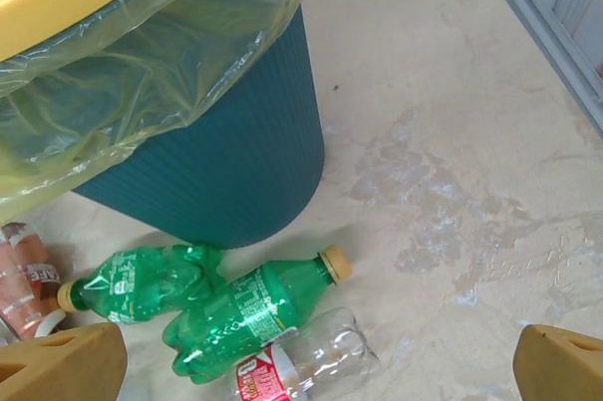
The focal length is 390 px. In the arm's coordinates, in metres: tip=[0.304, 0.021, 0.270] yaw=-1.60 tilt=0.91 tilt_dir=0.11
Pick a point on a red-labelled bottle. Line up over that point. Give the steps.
Red-labelled bottle: at (285, 372)
Going straight down, the gripper lands at: (372, 369)
Gap right in the picture ≈ -0.061 m
Gap up in the picture ≈ -0.003 m
Picture right, in the arm's axes = (cos(yaw), sin(yaw)) = (cos(-1.60), sin(-1.60)) = (-0.029, -1.000)
Picture up, in the arm's axes = (-sin(yaw), cos(yaw)) = (1.000, -0.029)
Move = gap right × picture right + gap up × picture up = -0.061 × (-0.029, -1.000) + (-0.003) × (1.000, -0.029) = (-0.001, 0.061) m
Target = tip + move = (0.304, 0.021) + (-0.001, 0.061) = (0.303, 0.082) m
Length of the move = √((-0.001)² + 0.061²) = 0.061 m
Lined up before the move (within 0.02 m)? 0.061 ≥ 0.02, so no
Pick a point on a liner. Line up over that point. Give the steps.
Liner: at (150, 75)
Going straight down, the gripper lands at: (372, 369)
Gap right in the picture ≈ -0.068 m
Gap up in the picture ≈ 0.098 m
Picture right, in the arm's axes = (cos(yaw), sin(yaw)) = (cos(-1.60), sin(-1.60)) = (-0.029, -1.000)
Picture up, in the arm's axes = (-sin(yaw), cos(yaw)) = (1.000, -0.029)
Move = gap right × picture right + gap up × picture up = -0.068 × (-0.029, -1.000) + 0.098 × (1.000, -0.029) = (0.100, 0.065) m
Target = tip + move = (0.304, 0.021) + (0.100, 0.065) = (0.404, 0.086) m
Length of the move = √(0.100² + 0.065²) = 0.119 m
Lined up before the move (within 0.02 m)? 0.119 ≥ 0.02, so no
